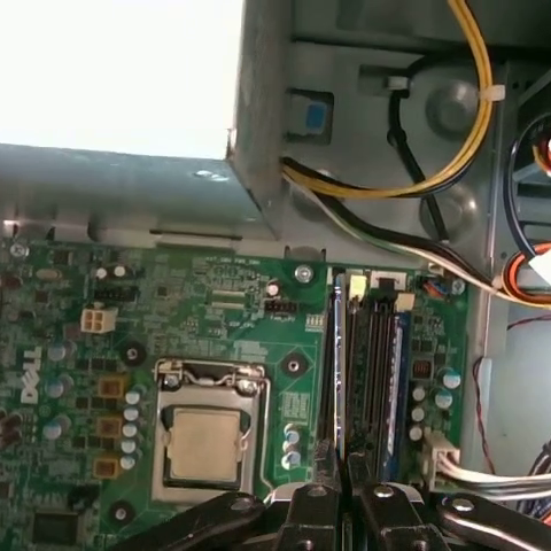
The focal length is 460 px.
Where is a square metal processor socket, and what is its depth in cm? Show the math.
Position in the image: (206, 435)
Endpoints: (201, 480), (204, 408)
Span in the image = √((204 − 201)² + (480 − 408)²) = 72 px
Physical span ≈ 3.3 cm
Distance = focal length × physical span / span in the image = 460 × 3.3 / 72 = 21.1 cm
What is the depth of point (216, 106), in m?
0.07
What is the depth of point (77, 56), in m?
0.07
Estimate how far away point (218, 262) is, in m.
0.21
